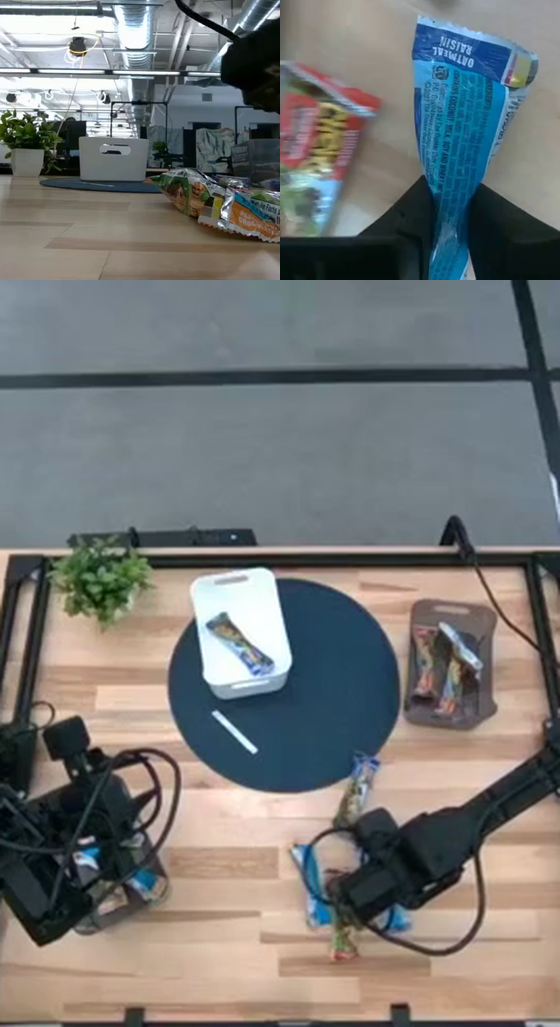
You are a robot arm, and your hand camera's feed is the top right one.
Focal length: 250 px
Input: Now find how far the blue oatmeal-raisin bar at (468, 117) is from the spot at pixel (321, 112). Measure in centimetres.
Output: My estimate is 5.6 centimetres.
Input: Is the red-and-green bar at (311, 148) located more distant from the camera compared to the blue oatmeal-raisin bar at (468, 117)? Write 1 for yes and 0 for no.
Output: 1
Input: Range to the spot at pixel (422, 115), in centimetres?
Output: Roughly 8.3 centimetres from the viewpoint.
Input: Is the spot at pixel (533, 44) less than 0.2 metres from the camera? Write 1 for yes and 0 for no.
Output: 1
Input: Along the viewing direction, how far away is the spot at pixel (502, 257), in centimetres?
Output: Looks like 6.1 centimetres.
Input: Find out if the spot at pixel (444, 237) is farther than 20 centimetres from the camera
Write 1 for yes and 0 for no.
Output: 0
